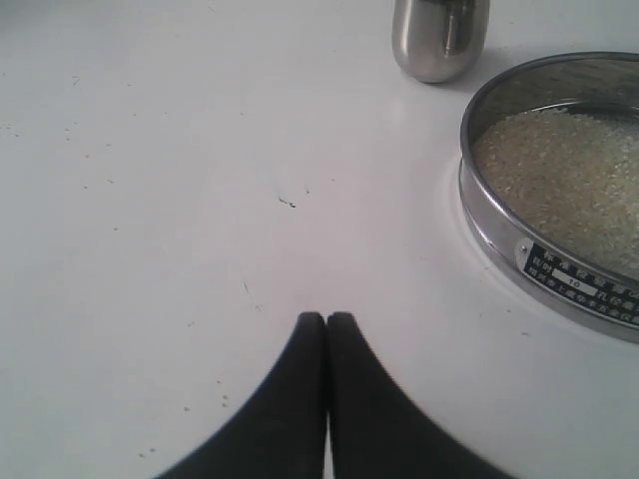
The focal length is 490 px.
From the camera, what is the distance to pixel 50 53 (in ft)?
1.58

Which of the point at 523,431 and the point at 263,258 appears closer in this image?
the point at 523,431

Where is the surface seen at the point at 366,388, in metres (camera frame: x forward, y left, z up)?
(0.082, -0.008, -0.028)

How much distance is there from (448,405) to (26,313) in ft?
0.75

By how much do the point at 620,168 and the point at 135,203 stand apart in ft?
1.05

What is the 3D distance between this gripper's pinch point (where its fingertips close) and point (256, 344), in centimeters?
14.2

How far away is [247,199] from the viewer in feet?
1.07

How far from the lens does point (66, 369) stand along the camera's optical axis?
0.25 m

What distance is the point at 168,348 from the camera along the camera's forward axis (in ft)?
0.84

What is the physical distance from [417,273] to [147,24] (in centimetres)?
40.3

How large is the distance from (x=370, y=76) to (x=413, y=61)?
4.5 centimetres

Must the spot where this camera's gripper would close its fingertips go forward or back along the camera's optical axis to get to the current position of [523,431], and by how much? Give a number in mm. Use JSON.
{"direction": "forward", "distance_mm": 99}

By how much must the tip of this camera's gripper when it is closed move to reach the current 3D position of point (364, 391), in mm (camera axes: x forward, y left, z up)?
(-39, -6, 3)

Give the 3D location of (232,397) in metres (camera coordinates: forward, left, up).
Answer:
(0.236, 0.041, -0.086)

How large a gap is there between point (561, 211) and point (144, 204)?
26.5cm

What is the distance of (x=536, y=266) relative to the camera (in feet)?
0.82

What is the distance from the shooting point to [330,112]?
390 mm

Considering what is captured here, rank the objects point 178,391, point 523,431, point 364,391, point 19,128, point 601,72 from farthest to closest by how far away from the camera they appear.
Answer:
point 19,128, point 601,72, point 178,391, point 523,431, point 364,391

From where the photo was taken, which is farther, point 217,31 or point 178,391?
point 217,31

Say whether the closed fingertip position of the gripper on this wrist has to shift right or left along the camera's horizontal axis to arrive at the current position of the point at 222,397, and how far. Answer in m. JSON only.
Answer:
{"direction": "left", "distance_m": 0.047}

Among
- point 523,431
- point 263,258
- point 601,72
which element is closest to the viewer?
point 523,431

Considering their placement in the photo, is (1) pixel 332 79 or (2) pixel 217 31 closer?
(1) pixel 332 79

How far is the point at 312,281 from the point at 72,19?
0.44 m

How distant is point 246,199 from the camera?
328 millimetres

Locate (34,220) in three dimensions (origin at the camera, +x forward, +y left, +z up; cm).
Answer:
(32.4, 18.5, -0.2)

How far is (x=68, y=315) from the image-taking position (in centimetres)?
27.2

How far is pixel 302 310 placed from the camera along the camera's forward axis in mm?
266
